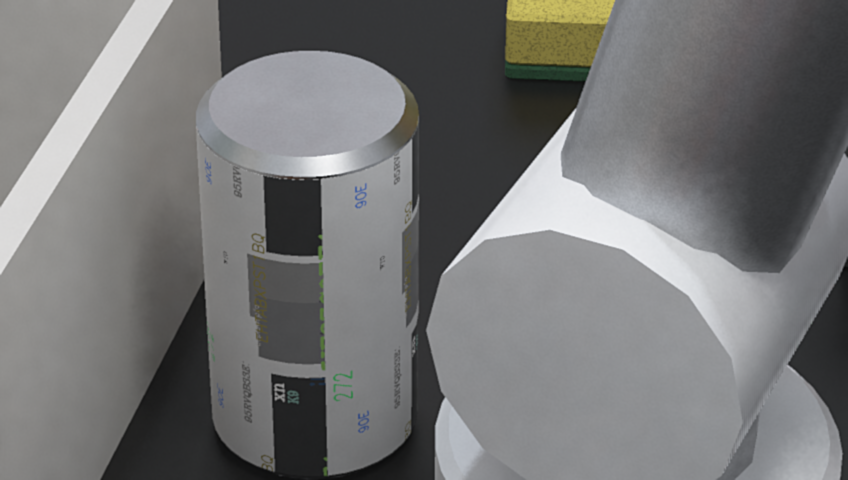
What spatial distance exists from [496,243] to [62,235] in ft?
0.432

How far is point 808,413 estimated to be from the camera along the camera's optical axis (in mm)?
767

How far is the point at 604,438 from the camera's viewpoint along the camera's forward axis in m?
0.699

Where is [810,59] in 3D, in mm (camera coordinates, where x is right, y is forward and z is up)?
(96, 630, 45)

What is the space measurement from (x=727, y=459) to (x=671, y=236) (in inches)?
2.50

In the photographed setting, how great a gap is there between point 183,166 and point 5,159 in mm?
90

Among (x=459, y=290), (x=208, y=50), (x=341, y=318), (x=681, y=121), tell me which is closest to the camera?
(x=681, y=121)

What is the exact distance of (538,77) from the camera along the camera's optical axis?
3.226ft

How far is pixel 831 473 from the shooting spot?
747mm

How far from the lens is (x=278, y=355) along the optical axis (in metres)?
0.761

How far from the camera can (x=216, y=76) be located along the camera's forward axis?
2.816 feet

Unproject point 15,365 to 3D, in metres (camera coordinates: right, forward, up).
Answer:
(-0.113, 0.701, -0.035)

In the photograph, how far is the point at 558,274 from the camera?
674 millimetres

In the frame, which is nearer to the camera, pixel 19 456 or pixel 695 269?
pixel 695 269

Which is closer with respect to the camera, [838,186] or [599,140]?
[599,140]

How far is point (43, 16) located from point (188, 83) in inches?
2.46

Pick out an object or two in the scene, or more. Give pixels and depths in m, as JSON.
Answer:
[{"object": "can", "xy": [311, 261], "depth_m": 0.739}]

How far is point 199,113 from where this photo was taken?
746mm
